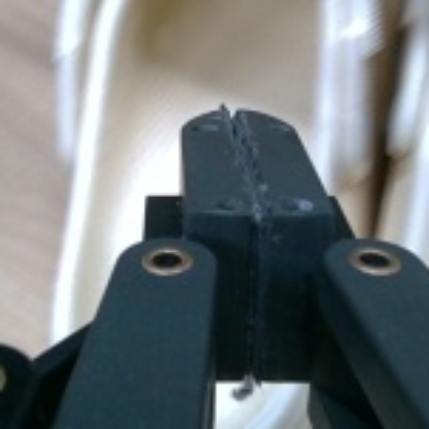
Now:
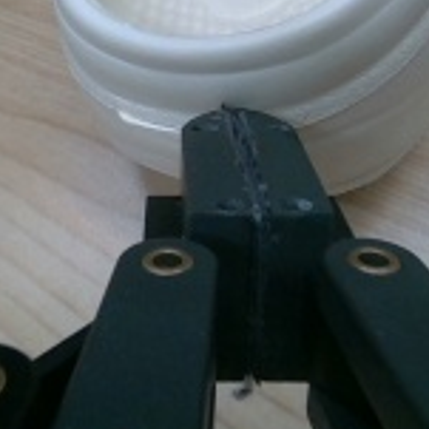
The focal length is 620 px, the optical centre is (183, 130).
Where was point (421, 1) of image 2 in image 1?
out of view
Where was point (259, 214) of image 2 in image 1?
on the gripper
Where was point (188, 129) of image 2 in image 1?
on the gripper
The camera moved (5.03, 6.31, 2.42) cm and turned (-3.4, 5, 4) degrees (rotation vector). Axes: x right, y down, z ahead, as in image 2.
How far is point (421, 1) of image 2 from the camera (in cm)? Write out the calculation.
In image 1: out of view, so can't triangulate
Depth ≈ 9.2 cm
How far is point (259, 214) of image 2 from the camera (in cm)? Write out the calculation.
In image 1: it moves with the camera, so can't triangulate
Depth ≈ 7.6 cm
